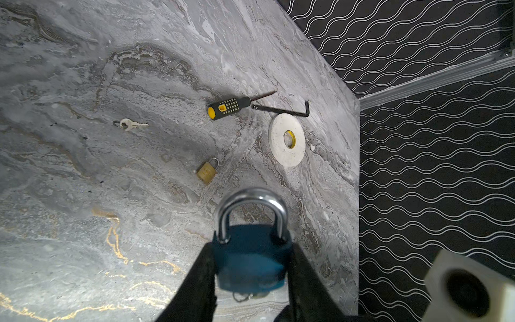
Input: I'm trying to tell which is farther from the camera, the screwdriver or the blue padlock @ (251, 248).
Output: screwdriver
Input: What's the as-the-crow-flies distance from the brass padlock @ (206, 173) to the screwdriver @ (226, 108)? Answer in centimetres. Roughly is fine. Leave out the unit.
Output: 11
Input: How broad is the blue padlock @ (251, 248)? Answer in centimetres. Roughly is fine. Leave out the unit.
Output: 4
